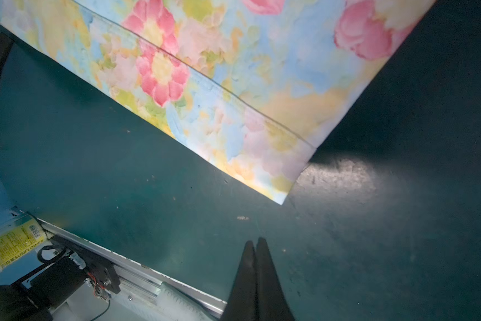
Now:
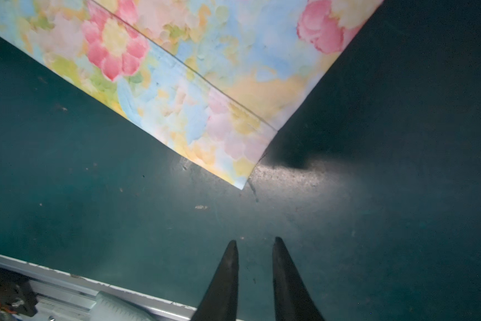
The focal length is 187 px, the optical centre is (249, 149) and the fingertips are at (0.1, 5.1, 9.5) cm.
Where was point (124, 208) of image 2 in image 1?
[177, 214]
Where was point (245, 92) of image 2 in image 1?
[280, 109]
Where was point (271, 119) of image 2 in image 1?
[308, 136]
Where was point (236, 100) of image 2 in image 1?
[272, 117]
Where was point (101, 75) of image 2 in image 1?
[153, 102]
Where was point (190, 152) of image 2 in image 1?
[230, 168]
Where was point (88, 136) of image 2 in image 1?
[147, 153]
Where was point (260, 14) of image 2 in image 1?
[292, 27]
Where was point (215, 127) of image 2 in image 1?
[253, 145]
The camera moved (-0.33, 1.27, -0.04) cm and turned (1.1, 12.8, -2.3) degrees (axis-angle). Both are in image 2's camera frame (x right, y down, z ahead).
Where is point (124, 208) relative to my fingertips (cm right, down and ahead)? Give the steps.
Same point in image 1: (177, 214)
Lens distortion: small
Without the rotation = (177, 214) rotated by (-1.1, -12.8, 2.3) degrees = (120, 222)
Parallax in y = 222 - 208 = 14 px
Pixels from centre = 222 - 149 = 73 px
Depth = (focal length * move down - pixels from centre * move ahead) / parallax = (187 * 1.27 - 73 * (-0.04)) / 14 = (237.49 - (-2.92)) / 14 = 240.41 / 14 = 17.2 cm
Right of the camera: about -11.6 cm
Down from the camera: about 5.0 cm
From the fingertips = (right, down, depth) - fingertips = (-11.6, 5.0, 17.2) - (0.1, 5.1, 9.5) = (-11.7, -0.1, 7.7) cm
Would closing now pinch that exact spot? no
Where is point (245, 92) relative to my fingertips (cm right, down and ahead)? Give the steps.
Same point in image 1: (280, 109)
Lens distortion: small
Without the rotation = (280, 109) rotated by (-1.1, -12.8, 2.3) degrees = (239, 114)
Parallax in y = 114 - 92 = 22 px
Pixels from centre = 114 - 149 = -35 px
Depth = (focal length * move down - pixels from centre * move ahead) / parallax = (187 * 1.27 - (-35) * (-0.04)) / 22 = (237.49 - 1.4) / 22 = 236.09 / 22 = 10.7 cm
Right of the camera: about -0.3 cm
Down from the camera: about -3.0 cm
From the fingertips = (right, down, depth) - fingertips = (-0.3, -3.0, 10.7) - (0.1, 5.1, 9.5) = (-0.4, -8.1, 1.2) cm
Would closing now pinch that exact spot? no
